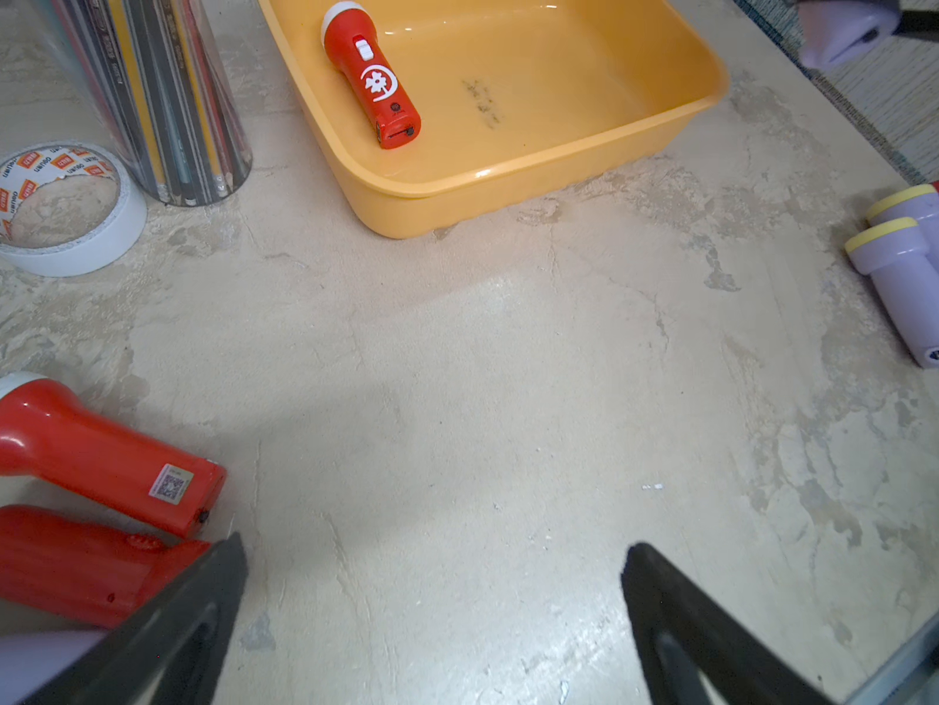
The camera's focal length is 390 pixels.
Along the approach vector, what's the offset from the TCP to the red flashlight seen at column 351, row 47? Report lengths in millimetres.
Around 328 millimetres forward.
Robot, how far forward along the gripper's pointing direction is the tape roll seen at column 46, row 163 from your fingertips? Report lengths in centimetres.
Around 24.0 centimetres to go.
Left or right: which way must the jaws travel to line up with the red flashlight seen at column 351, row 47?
Hmm, left.
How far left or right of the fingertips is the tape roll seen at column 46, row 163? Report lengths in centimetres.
Roughly 27.9 centimetres to the left.
